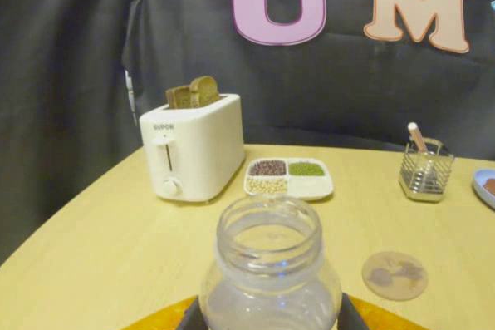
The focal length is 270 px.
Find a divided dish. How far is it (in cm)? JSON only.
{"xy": [288, 178], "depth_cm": 46.5}
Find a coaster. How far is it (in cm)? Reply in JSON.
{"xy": [394, 276], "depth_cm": 27.7}
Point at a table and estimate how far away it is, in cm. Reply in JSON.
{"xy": [101, 253], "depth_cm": 30.6}
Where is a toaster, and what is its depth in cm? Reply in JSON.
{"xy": [193, 146], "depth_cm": 35.4}
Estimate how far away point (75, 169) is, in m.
0.531
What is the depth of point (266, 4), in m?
0.548
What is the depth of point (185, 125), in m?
0.332
